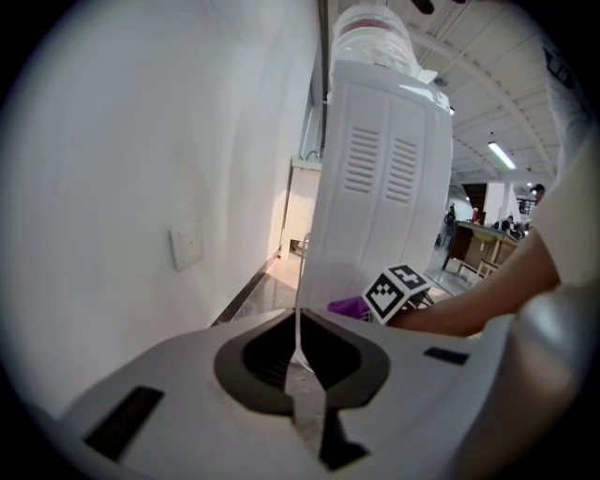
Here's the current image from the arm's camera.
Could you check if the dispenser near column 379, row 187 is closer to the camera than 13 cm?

No.

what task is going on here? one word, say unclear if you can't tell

Unclear

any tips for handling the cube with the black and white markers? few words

Hold by edges, keep markers visible.

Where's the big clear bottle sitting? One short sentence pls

It's on top of the white vented unit.

